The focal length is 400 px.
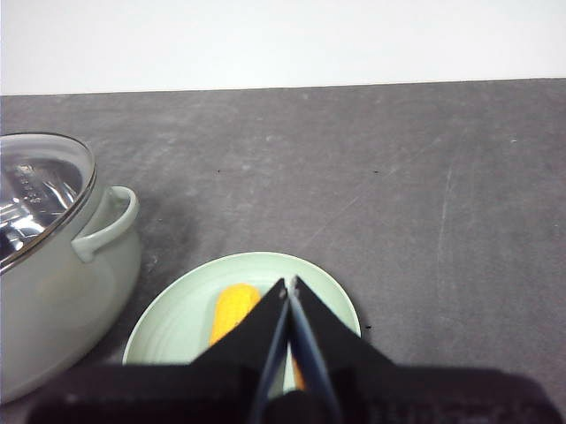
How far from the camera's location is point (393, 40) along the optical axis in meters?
0.701

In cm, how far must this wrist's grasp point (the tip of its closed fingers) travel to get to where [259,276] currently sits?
27.7

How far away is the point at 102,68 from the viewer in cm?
82.6

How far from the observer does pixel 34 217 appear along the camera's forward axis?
44.1 centimetres

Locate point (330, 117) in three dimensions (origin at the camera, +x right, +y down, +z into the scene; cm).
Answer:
(6.8, -15.7, 67.0)

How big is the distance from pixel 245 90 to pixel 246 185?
0.322m

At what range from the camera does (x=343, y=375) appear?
0.067 metres

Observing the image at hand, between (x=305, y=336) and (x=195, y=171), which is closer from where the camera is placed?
(x=305, y=336)

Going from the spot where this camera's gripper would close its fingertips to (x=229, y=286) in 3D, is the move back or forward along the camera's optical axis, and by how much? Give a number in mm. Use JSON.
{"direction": "forward", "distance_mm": 234}

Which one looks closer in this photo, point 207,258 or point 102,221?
point 102,221

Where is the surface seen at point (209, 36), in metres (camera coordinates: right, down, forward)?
(-0.151, -0.327, 0.749)

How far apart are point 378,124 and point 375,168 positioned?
12.0cm

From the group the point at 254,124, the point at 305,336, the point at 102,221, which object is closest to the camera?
the point at 305,336

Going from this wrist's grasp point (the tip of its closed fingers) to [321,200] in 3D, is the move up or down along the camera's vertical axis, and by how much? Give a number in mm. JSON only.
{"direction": "up", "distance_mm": 40}

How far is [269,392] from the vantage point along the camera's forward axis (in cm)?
8.8

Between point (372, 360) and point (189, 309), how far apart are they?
33.3 cm

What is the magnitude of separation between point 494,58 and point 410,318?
1.795ft

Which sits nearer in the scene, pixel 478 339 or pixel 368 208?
pixel 478 339

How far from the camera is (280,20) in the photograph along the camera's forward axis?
712 millimetres

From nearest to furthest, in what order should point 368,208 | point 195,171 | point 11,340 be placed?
point 11,340 < point 368,208 < point 195,171

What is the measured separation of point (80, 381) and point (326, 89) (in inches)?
29.72

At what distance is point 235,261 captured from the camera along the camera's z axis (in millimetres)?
411

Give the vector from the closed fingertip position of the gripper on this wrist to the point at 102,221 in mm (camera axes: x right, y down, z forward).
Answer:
(-157, -17, 201)

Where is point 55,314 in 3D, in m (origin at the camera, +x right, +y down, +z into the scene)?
(-0.179, 0.079, 0.306)

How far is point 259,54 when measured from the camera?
756 mm

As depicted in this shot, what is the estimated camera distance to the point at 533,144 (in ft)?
1.801

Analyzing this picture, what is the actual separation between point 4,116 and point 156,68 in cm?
32.8
